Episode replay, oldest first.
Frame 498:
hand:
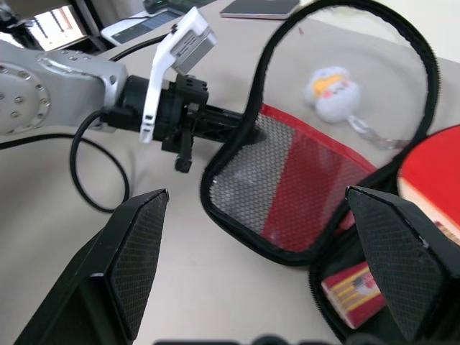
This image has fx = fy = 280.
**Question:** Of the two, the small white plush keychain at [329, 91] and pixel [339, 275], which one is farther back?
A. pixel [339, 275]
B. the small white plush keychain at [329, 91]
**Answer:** B.

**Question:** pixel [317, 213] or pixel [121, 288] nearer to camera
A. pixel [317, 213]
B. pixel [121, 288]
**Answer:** B.

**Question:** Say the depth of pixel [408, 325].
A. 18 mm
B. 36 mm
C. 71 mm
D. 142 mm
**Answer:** C.

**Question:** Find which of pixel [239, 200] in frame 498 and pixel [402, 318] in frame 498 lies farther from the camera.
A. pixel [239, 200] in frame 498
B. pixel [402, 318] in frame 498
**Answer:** A.

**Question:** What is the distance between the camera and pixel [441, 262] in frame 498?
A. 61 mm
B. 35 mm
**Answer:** A.

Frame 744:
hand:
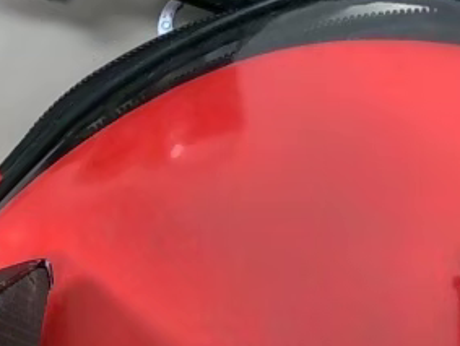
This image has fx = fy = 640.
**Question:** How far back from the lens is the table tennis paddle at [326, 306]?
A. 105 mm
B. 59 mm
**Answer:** A.

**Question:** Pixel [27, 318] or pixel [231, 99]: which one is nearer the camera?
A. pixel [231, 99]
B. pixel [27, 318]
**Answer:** B.

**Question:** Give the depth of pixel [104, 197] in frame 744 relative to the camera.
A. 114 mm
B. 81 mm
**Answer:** A.

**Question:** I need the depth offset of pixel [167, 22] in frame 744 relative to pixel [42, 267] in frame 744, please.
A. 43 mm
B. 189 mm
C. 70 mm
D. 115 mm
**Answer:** C.

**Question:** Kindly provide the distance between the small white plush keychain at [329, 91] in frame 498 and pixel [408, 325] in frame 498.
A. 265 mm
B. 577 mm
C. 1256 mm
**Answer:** A.

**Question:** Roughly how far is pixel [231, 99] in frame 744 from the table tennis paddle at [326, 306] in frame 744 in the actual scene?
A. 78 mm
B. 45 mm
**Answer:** B.

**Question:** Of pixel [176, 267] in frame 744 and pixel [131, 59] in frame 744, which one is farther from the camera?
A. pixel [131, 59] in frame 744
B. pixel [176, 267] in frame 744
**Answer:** A.

